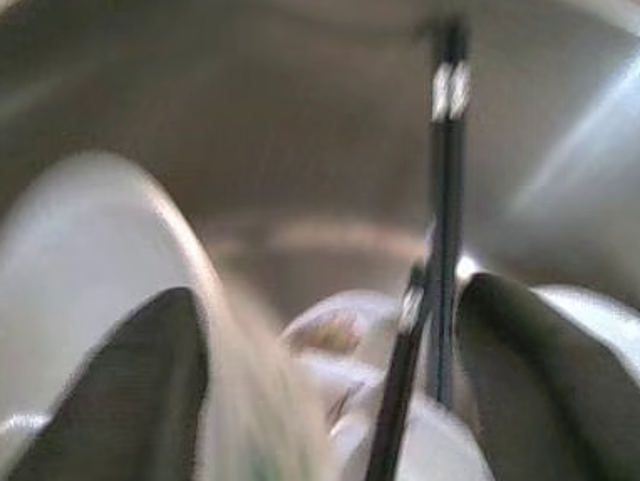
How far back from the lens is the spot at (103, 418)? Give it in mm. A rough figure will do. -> 68
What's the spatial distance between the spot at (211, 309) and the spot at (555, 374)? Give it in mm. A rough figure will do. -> 49
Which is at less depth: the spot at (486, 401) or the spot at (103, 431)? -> spot at (103, 431)
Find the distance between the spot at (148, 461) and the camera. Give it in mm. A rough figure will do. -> 65
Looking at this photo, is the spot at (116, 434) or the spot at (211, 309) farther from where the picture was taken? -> spot at (211, 309)
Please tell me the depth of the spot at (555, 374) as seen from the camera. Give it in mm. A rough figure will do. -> 73
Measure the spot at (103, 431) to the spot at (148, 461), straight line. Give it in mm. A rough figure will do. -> 6
